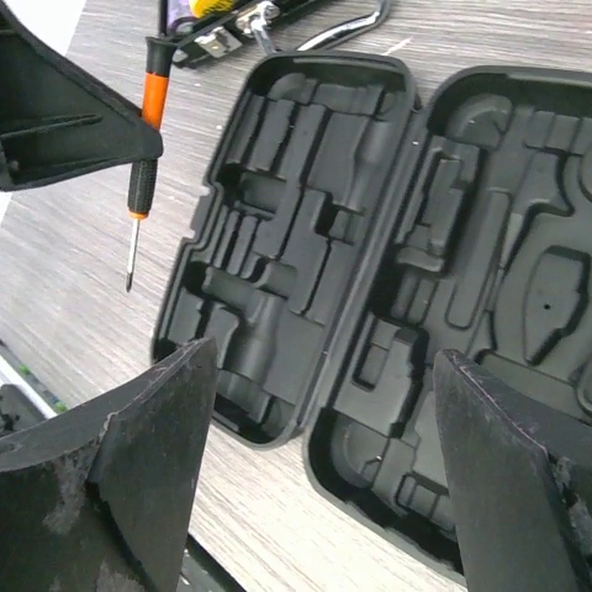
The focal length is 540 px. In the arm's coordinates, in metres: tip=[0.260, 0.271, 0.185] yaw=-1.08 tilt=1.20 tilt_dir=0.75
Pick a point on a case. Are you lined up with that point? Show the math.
Case: at (466, 225)
Going straight down, the gripper lands at: (496, 392)
Offset right in the image: about -0.005 m
Offset up in the image: about 0.091 m
Image right, in the arm's axes = (cos(yaw), sin(yaw)) = (cos(-1.08), sin(-1.08)) = (0.471, -0.882)
Image up, in the arm's axes = (-sin(yaw), cos(yaw)) = (0.882, 0.471)
Move = offset right * image right + offset up * image up = -0.005 * (0.471, -0.882) + 0.091 * (0.882, 0.471) = (0.078, 0.047) m
New position = tip + move = (0.260, 0.271) + (0.078, 0.047) = (0.338, 0.318) m
Length of the move = sqrt(0.078^2 + 0.047^2) = 0.091 m
Lined up (within 0.02 m)? 0.091 >= 0.02, so no
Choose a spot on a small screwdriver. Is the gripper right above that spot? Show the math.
Small screwdriver: at (158, 46)
Going straight down, the gripper lands at: (496, 392)
Offset right in the image: about -0.108 m
Offset up in the image: about 0.160 m
Image right, in the arm's axes = (cos(yaw), sin(yaw)) = (cos(-1.08), sin(-1.08)) = (0.471, -0.882)
Image up, in the arm's axes = (-sin(yaw), cos(yaw)) = (0.882, 0.471)
Move = offset right * image right + offset up * image up = -0.108 * (0.471, -0.882) + 0.160 * (0.882, 0.471) = (0.090, 0.171) m
New position = tip + move = (0.260, 0.271) + (0.090, 0.171) = (0.350, 0.442) m
Length of the move = sqrt(0.090^2 + 0.171^2) = 0.193 m
Lined up (within 0.02 m)? 0.193 >= 0.02, so no
